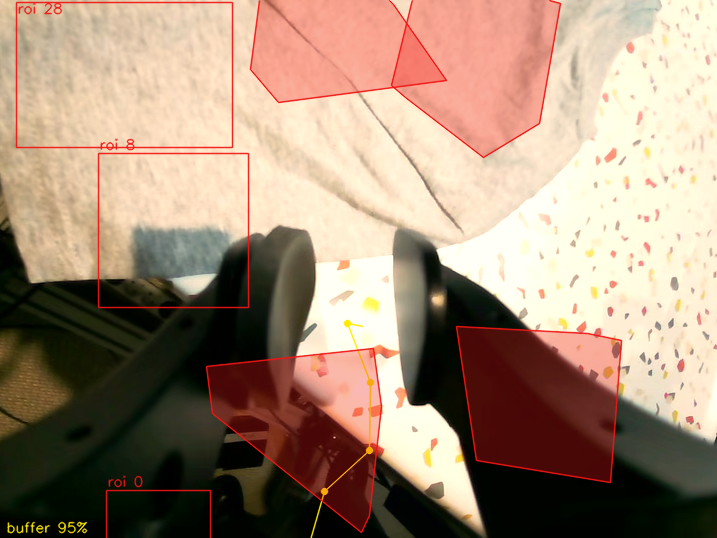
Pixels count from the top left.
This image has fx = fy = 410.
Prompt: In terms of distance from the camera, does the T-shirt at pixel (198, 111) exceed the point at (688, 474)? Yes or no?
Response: Yes.

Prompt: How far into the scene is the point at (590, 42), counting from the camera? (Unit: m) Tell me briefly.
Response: Roughly 0.354 m.

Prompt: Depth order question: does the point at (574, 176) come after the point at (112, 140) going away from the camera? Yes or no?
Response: Yes.

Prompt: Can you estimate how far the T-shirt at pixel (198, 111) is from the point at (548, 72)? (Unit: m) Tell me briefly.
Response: It comes to 0.274 m.

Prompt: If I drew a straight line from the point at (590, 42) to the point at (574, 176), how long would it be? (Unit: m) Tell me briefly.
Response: About 0.115 m.

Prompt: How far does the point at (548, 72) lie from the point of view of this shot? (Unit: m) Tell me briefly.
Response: The depth is 0.327 m.

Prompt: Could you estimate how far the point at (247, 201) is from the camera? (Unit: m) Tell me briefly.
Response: About 0.211 m from the camera.

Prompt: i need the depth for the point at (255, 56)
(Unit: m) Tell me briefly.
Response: 0.210 m or so.

